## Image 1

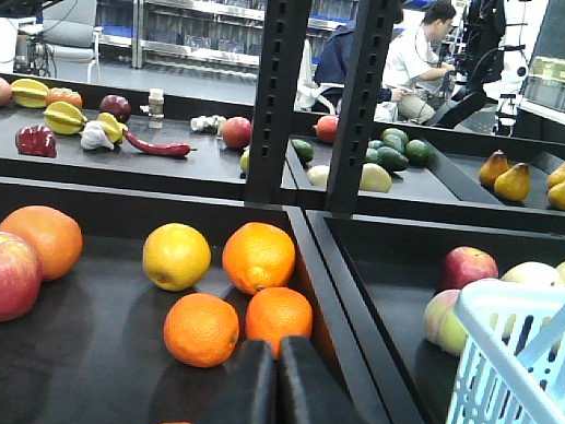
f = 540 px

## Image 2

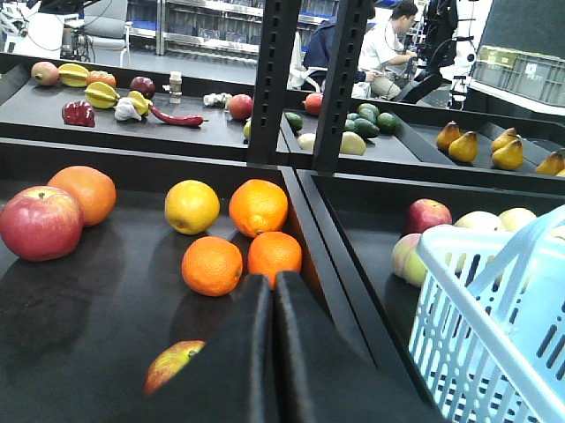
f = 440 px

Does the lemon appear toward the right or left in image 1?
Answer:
left
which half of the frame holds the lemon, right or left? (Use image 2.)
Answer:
left
